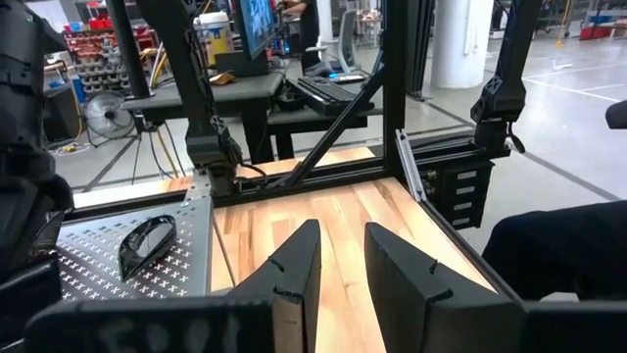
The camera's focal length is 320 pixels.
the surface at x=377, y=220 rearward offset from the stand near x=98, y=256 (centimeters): 26.6
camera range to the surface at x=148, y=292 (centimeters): 25.3
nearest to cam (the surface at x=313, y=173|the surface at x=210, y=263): surface at x=210, y=263
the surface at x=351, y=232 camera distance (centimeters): 54.1
